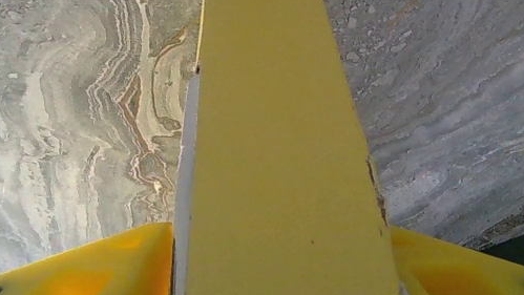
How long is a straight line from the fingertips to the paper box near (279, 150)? 1.3 in.
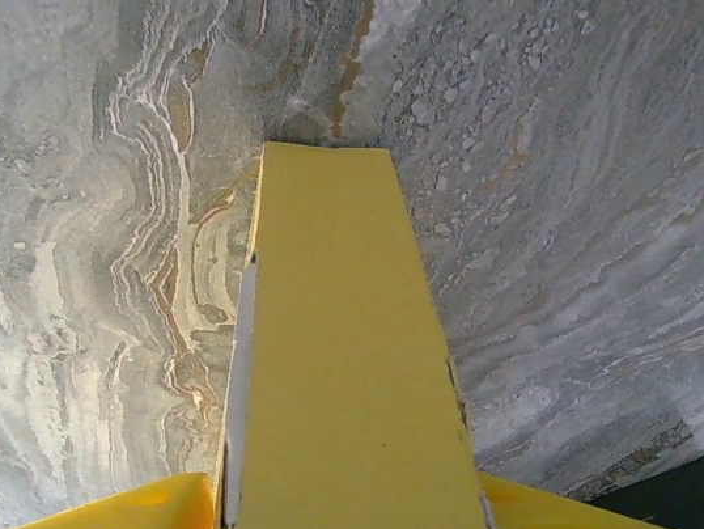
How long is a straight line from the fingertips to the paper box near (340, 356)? 1.3 in.
